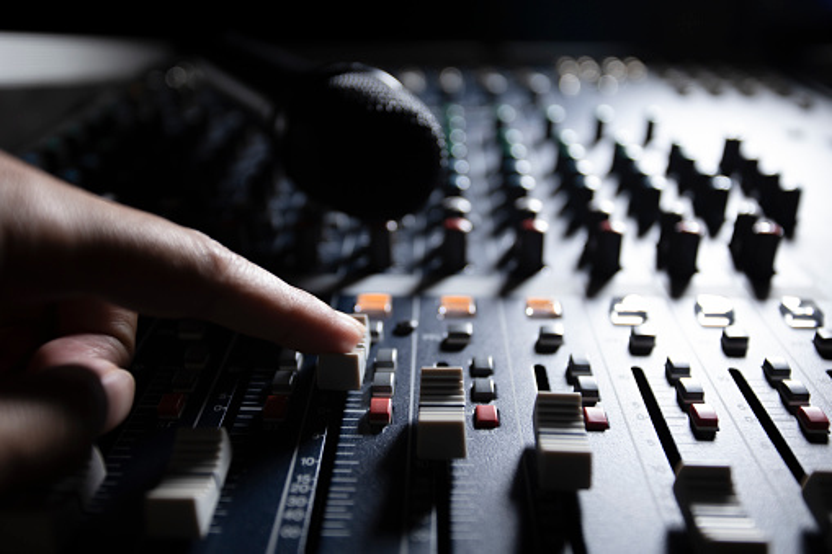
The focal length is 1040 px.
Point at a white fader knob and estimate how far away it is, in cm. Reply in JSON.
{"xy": [190, 484], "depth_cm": 21.6}
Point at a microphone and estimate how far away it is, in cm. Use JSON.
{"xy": [342, 129], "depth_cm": 29.6}
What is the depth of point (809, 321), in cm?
27.8
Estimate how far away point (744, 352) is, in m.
0.263
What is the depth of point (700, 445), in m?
0.235
